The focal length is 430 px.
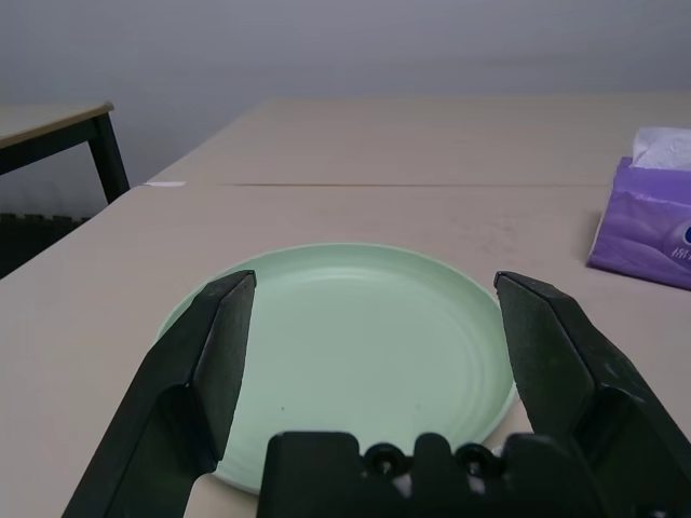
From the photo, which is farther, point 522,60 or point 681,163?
point 522,60

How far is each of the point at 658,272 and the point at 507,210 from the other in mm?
146

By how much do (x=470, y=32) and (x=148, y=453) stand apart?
150.8 centimetres

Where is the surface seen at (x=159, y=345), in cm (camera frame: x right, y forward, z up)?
(-3.8, 8.6, -1.7)

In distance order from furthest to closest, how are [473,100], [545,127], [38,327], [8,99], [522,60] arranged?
[8,99] → [522,60] → [473,100] → [545,127] → [38,327]

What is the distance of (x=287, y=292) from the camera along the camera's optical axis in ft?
0.975

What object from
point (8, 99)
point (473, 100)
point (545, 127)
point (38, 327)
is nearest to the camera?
point (38, 327)

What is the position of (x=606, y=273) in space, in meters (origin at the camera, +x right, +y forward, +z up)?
(0.192, 0.311, -0.010)

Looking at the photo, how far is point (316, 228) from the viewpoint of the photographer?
0.400m

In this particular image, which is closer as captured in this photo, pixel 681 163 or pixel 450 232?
pixel 681 163

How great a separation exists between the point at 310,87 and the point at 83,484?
60.03 inches

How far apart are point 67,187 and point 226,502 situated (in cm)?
201.5

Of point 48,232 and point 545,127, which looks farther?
point 48,232

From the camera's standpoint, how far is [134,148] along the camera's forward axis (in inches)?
64.35

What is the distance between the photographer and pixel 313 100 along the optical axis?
101.5 centimetres

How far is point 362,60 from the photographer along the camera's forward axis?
1.391 m

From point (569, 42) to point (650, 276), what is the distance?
1.301 meters

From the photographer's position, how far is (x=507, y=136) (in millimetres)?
646

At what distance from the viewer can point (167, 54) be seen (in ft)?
4.748

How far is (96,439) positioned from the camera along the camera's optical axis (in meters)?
0.204

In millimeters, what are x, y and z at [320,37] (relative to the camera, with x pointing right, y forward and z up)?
(-82, 1368, 722)

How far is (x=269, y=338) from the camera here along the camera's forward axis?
259 millimetres

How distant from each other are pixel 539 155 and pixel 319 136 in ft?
1.120
